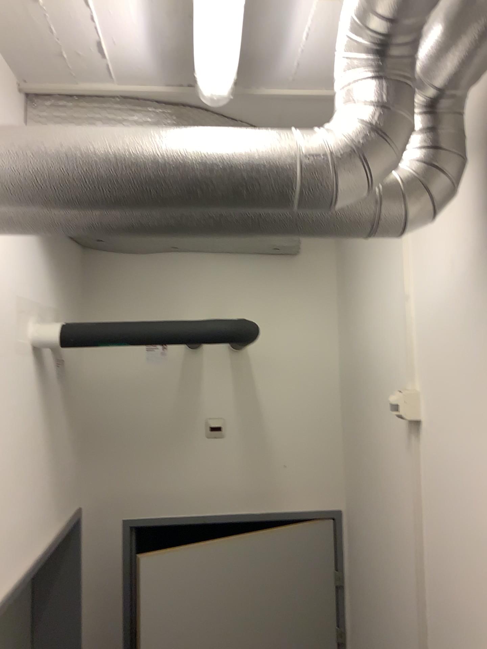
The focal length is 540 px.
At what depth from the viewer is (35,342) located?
1740 mm

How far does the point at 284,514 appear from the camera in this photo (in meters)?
2.40

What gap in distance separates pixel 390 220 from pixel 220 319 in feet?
4.29

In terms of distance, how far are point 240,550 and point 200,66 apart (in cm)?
184

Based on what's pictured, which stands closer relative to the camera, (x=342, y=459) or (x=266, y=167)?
(x=266, y=167)

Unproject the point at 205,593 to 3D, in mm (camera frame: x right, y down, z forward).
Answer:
(-148, 1101, 2156)

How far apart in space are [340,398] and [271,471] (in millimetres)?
466

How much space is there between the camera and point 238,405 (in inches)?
98.7

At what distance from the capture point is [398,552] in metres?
1.74

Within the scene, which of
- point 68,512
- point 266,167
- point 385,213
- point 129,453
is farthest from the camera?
point 129,453

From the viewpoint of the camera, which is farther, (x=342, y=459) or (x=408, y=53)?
(x=342, y=459)

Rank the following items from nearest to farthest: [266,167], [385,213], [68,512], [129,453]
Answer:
[266,167] → [385,213] → [68,512] → [129,453]

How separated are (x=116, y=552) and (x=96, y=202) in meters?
1.91

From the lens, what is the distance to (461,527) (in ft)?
4.45

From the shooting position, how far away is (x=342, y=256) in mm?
2408

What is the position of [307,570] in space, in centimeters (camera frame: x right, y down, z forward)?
(29, 112, 240)

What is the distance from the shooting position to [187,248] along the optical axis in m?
2.50

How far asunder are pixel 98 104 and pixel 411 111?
1.10 meters

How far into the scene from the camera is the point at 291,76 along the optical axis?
1619mm

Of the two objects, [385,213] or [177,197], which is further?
[385,213]

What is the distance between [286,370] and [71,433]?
3.32 ft

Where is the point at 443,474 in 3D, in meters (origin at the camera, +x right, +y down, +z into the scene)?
(0.54, 0.42, 1.43)

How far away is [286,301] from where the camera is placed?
2.58 meters
